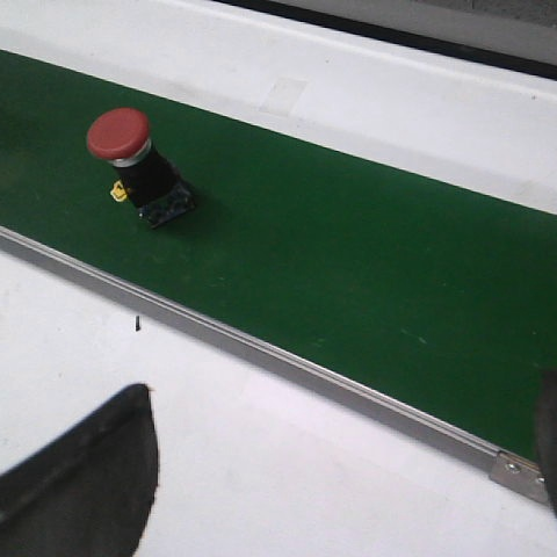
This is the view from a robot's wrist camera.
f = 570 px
width of the red button at column 120, row 132, in cm? -> 3.6 centimeters
What's the camera's distance to the red button at column 120, row 132, in cm? -> 33.1 centimeters
